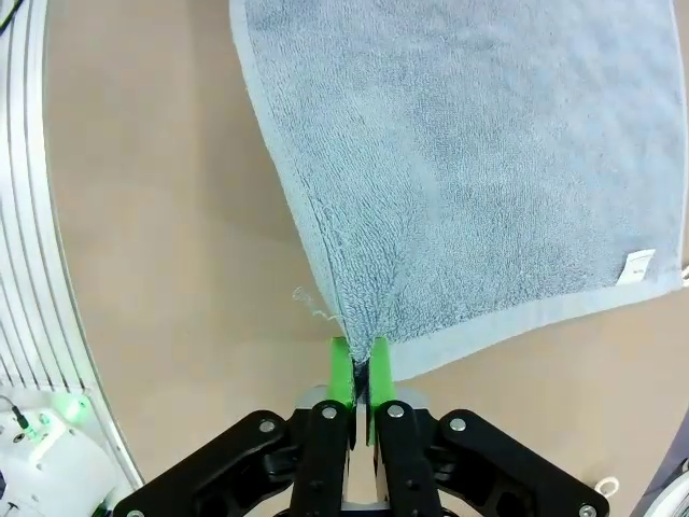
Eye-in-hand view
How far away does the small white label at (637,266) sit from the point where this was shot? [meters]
0.245 m
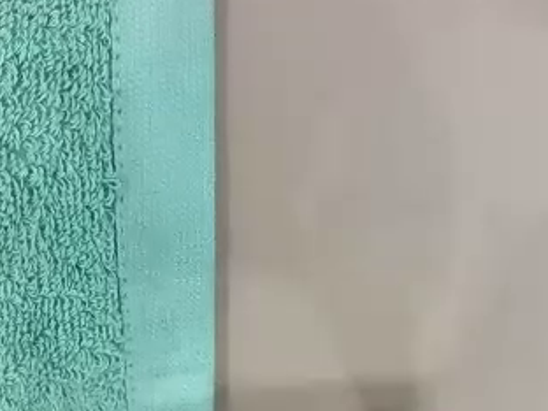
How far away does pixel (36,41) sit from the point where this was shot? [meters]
0.115 m
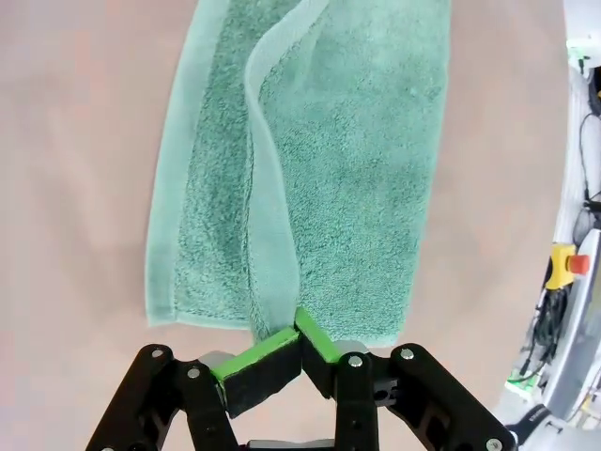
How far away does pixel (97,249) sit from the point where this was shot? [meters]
0.165 m
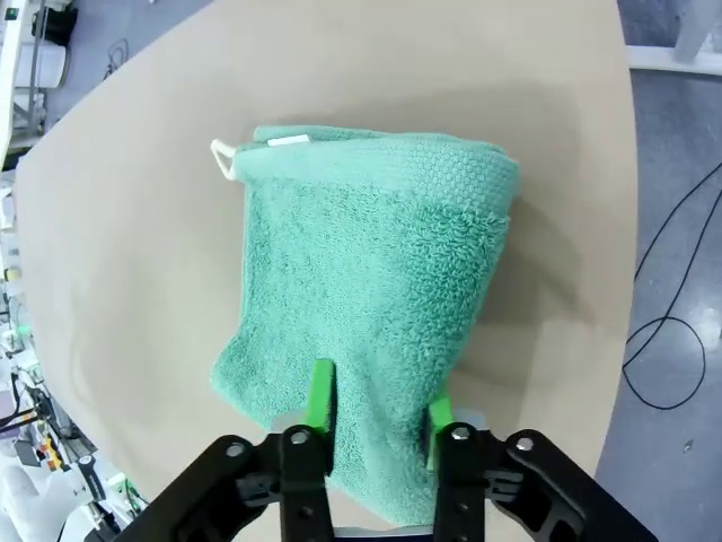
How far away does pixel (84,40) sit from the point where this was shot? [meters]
2.403 m
